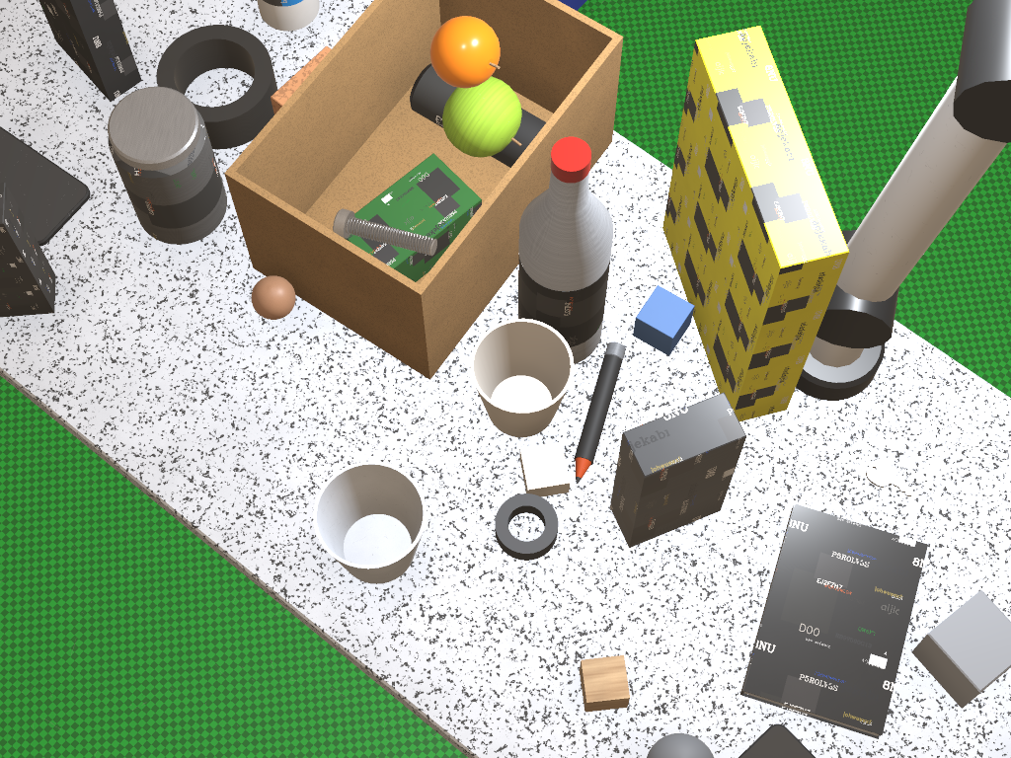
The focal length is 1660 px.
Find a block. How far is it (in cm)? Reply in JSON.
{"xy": [662, 320], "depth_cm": 146.9}
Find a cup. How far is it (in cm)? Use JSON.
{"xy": [521, 374], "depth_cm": 148.4}
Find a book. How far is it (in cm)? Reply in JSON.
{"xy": [835, 621], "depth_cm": 138.2}
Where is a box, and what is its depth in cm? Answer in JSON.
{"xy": [749, 224], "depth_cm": 125.0}
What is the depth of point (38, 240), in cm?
153.6
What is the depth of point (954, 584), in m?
1.411
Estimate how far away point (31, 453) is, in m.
2.457
